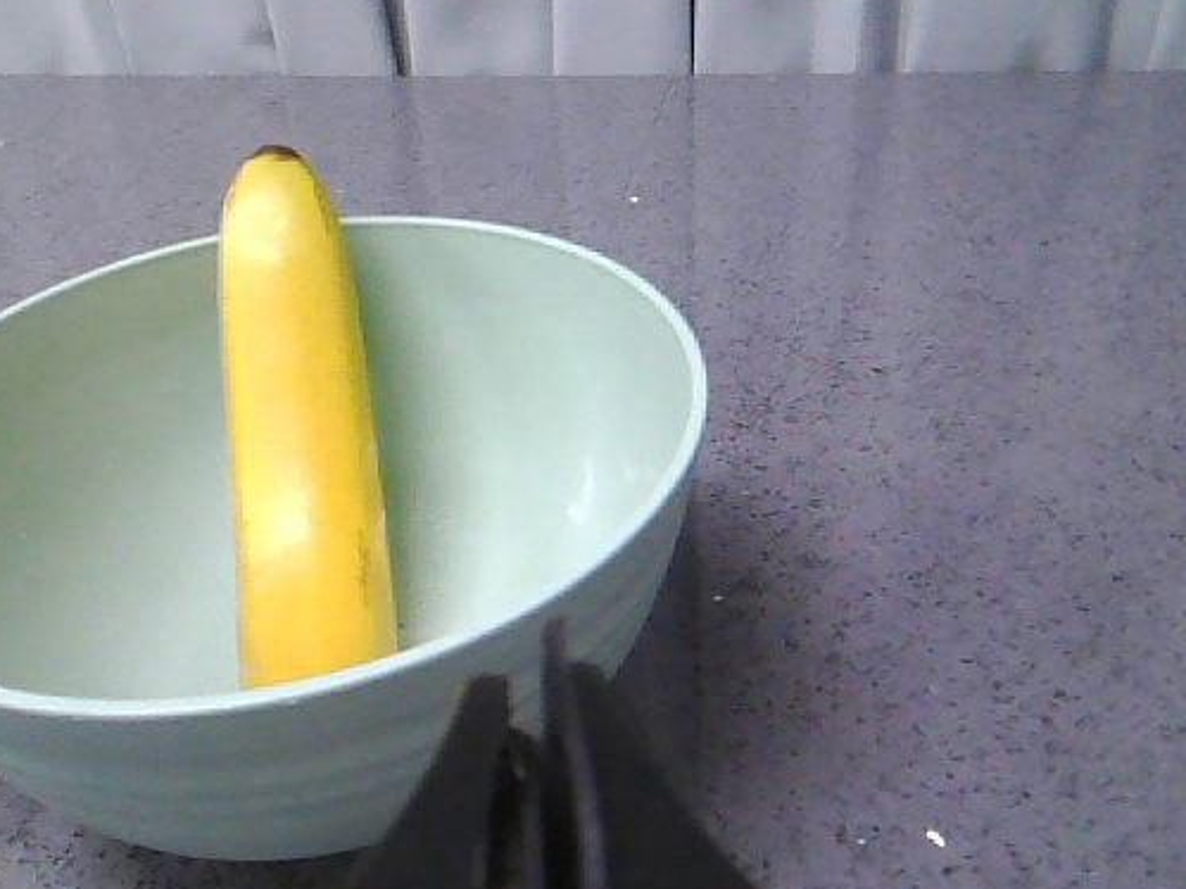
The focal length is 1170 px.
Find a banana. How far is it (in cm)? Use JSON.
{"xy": [312, 526], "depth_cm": 29.5}
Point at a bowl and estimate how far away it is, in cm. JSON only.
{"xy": [22, 538], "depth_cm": 31.2}
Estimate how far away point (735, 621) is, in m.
0.337
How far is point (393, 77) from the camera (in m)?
0.774
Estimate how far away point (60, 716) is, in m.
0.194
